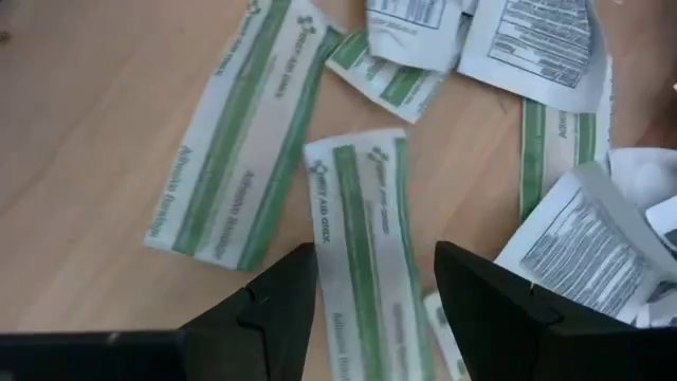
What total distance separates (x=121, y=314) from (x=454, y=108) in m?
0.115

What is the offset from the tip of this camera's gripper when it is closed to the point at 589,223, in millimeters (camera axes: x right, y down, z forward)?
(72, -9, 3)

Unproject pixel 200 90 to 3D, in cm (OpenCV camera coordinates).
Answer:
(-3.9, -2.9, 9.5)

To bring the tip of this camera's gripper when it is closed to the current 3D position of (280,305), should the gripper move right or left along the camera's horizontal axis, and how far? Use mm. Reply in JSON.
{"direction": "left", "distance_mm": 22}

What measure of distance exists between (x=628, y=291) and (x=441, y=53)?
0.100 metres

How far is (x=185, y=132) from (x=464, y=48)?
0.087m

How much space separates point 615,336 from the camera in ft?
0.146

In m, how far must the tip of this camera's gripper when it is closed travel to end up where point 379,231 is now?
0.011

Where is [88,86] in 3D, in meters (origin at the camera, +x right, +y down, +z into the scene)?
(-0.069, -0.029, 0.092)

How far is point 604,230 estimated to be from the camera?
113mm

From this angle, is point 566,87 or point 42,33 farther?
point 566,87

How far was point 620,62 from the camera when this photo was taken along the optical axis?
4.62 inches

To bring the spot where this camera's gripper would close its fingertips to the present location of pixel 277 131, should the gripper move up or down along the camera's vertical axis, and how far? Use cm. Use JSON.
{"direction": "up", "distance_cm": 3.7}

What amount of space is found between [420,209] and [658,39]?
0.347 feet

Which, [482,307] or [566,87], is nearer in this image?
[482,307]

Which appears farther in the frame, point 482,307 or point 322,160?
point 322,160

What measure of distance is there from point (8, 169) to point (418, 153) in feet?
0.371

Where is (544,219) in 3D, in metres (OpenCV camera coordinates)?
(0.066, 0.008, 0.110)

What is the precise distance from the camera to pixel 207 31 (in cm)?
9.6

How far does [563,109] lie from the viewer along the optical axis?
113 millimetres

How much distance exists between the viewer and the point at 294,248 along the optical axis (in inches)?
4.03

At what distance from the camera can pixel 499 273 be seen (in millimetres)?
80

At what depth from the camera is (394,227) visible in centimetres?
10.2

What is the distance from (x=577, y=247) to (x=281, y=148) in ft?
0.328

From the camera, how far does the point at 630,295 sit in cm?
11.3
